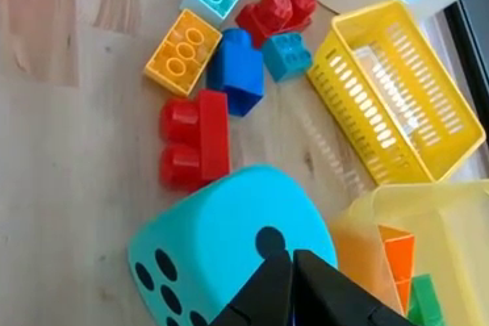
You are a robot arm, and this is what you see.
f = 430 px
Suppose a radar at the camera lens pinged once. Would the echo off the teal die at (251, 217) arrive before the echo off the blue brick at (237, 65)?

yes

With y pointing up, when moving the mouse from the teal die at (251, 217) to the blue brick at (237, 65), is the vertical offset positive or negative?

positive

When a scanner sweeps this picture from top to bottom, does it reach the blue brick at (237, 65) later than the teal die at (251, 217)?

no

